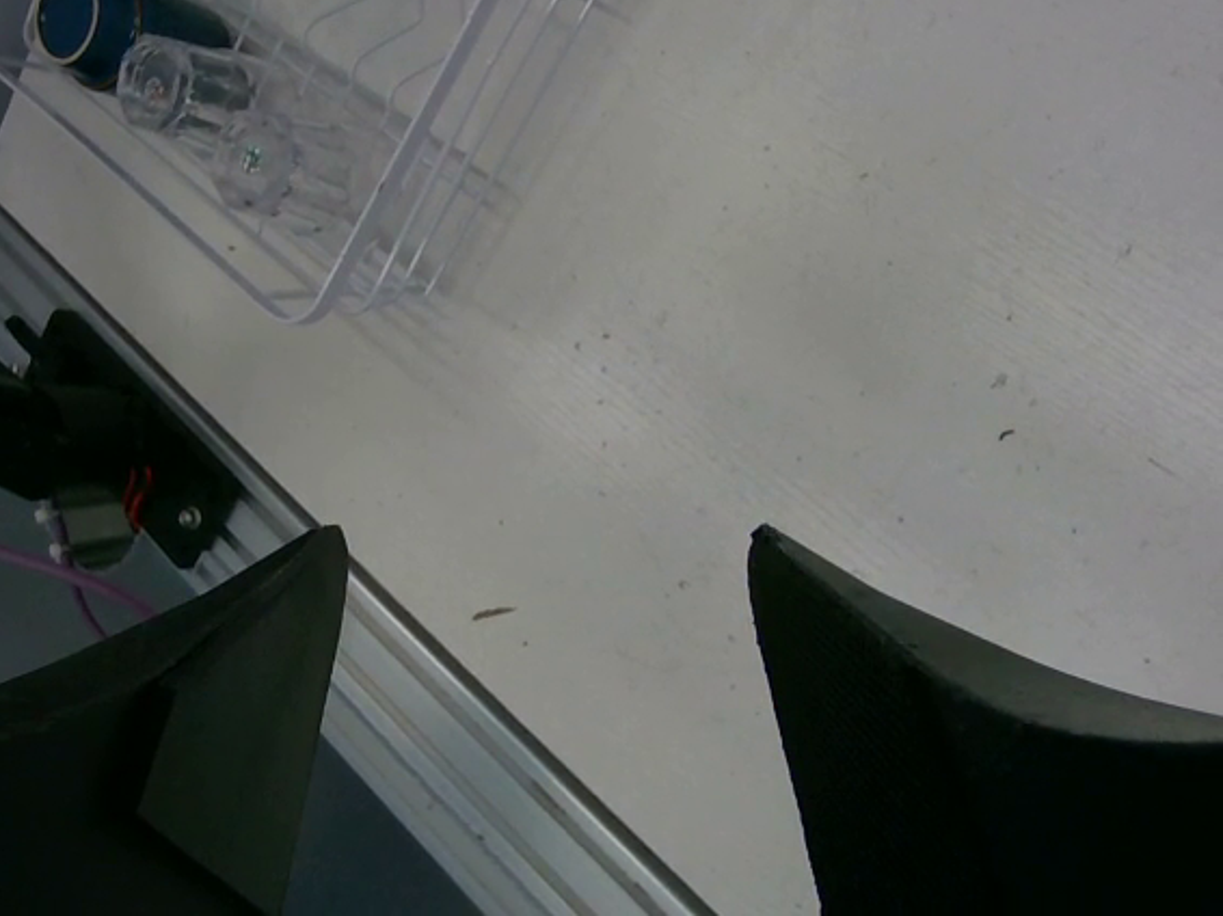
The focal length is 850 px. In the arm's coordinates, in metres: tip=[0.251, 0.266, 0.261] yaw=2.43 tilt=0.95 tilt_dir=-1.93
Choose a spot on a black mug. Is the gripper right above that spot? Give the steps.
Black mug: pixel (96, 9)
Spot straight below the gripper: (794, 448)
Gap right in the image ≈ -0.314 m
Gap up in the image ≈ 0.214 m
Image right, in the arm's axes = (cos(yaw), sin(yaw)) = (cos(2.43), sin(2.43)) = (-0.757, 0.653)
Image up, in the arm's axes = (-sin(yaw), cos(yaw)) = (-0.653, -0.757)
Move = gap right × image right + gap up × image up = -0.314 × (-0.757, 0.653) + 0.214 × (-0.653, -0.757) = (0.098, -0.367) m
Target = tip + move = (0.251, 0.266) + (0.098, -0.367) = (0.349, -0.101) m
Distance to move = √(0.098² + (-0.367)²) = 0.380 m
Lined up (within 0.02 m)? 0.380 ≥ 0.02, so no
